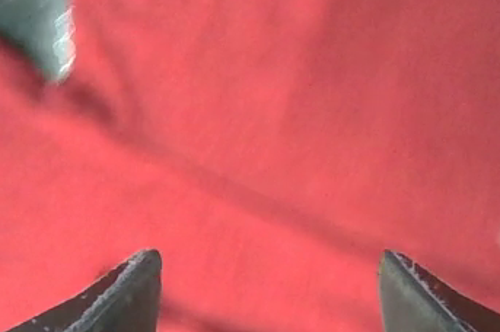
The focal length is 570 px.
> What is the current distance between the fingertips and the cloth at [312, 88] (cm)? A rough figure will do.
9 centimeters
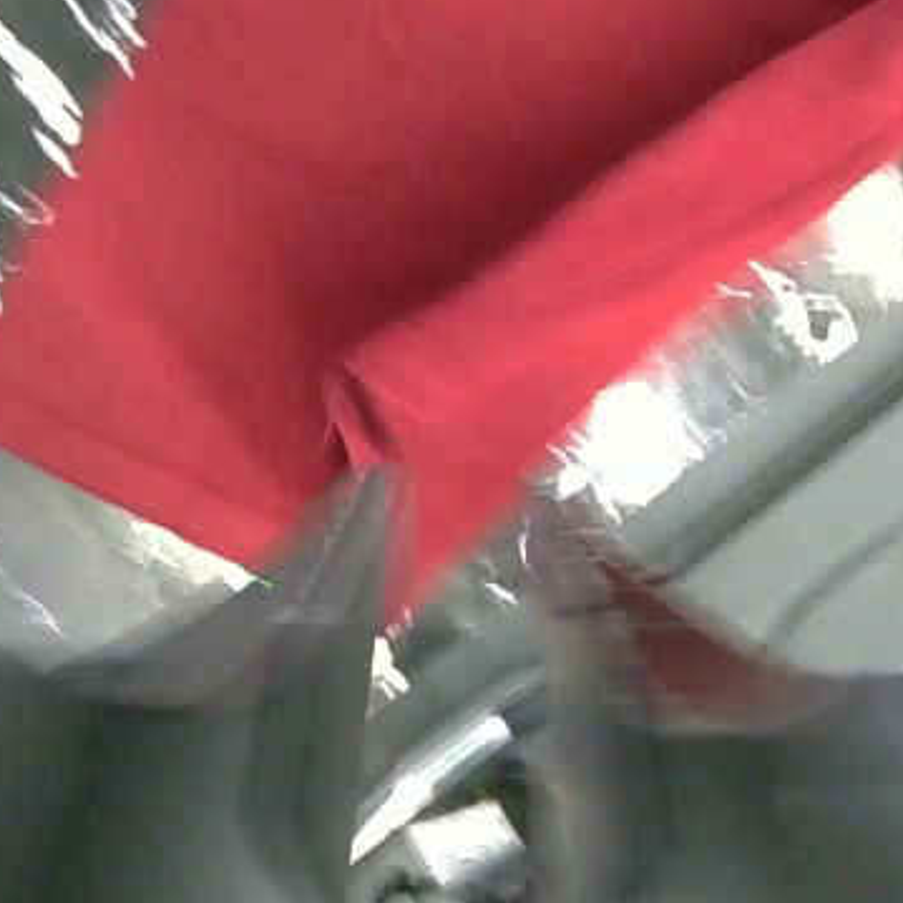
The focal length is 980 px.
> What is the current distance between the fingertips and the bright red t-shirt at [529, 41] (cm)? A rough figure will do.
32 centimeters
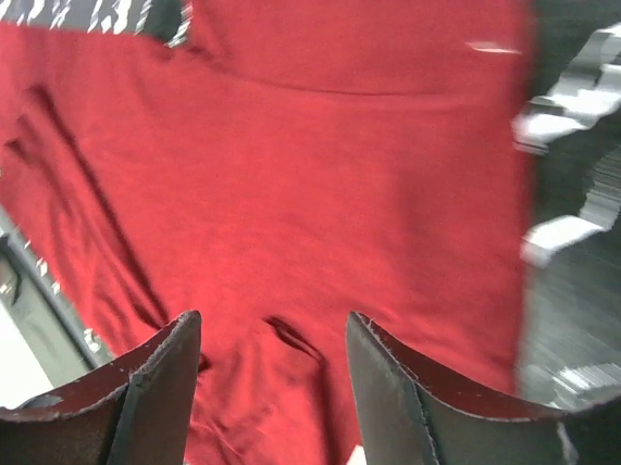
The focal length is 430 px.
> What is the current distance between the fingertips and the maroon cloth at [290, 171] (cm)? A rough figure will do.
15 centimeters
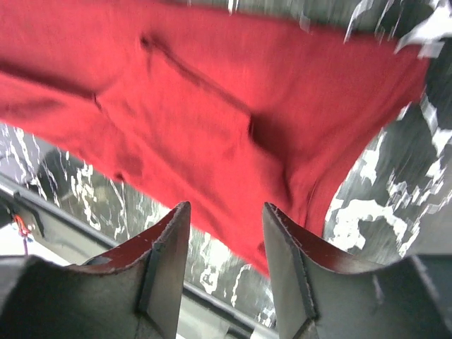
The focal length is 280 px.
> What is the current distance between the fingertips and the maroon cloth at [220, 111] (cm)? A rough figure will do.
9 centimeters
